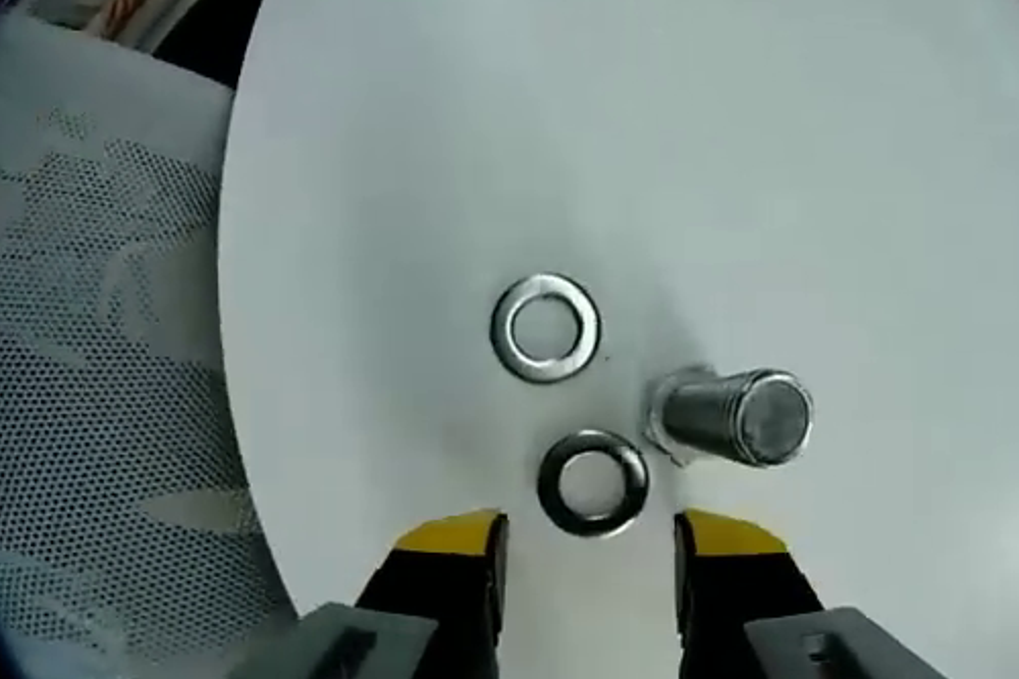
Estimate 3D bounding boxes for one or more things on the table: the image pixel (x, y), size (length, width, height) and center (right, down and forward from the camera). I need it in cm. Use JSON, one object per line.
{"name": "metal bolt", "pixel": [755, 419], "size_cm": [2.3, 2.2, 6.8], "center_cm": [4.9, 2.0, 10.2]}

